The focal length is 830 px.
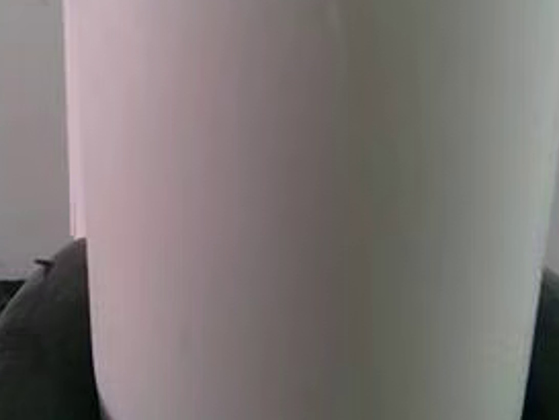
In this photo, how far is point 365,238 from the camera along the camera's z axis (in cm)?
5.7

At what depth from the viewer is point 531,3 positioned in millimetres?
59

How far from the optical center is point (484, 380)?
6.3cm

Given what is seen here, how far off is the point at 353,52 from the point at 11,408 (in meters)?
0.04

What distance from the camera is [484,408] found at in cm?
6.3

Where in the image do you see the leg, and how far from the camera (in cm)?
[328, 160], 5.5 cm

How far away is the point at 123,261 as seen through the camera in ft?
0.20

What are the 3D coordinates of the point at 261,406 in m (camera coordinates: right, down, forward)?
(-0.001, 0.014, 0.059)

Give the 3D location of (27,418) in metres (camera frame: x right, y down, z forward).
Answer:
(-0.018, 0.015, 0.059)

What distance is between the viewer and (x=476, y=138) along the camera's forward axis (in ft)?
0.19

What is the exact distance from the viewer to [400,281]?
5.8cm

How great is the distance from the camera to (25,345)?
0.214ft
